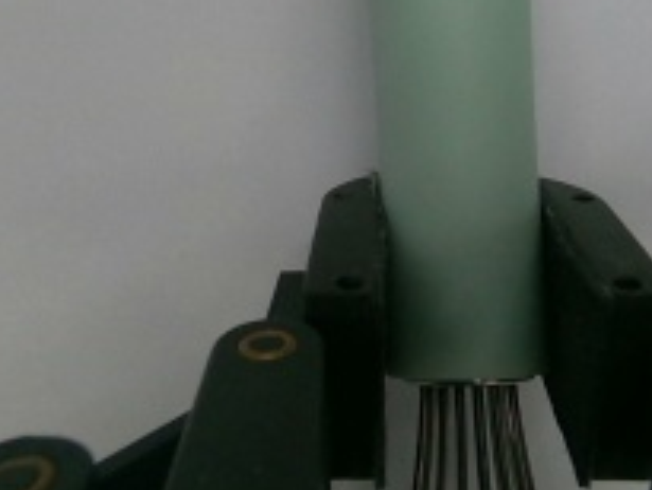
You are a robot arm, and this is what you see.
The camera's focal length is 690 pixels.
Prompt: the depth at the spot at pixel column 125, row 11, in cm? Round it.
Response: 12 centimeters.

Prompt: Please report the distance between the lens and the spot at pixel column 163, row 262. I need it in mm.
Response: 115 millimeters.

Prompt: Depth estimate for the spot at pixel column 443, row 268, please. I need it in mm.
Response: 82 millimeters.

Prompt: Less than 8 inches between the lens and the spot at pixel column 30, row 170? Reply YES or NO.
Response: YES.

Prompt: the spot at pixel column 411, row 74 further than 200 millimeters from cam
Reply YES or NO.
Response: NO.

